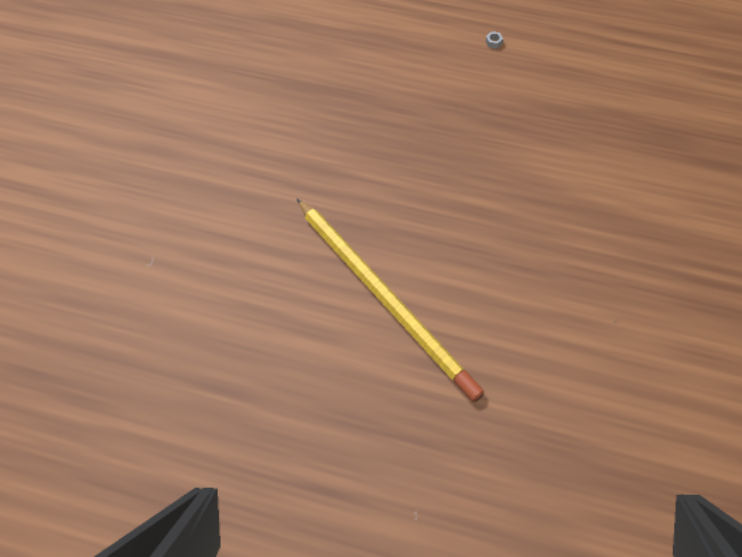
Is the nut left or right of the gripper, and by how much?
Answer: 3.0 centimetres to the right
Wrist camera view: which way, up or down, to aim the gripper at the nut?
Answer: up
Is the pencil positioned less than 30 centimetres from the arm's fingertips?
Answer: yes
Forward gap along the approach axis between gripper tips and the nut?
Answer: 37.2 centimetres
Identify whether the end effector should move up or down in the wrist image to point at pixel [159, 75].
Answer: up
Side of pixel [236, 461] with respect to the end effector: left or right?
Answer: left
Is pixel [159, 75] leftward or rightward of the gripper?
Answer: left
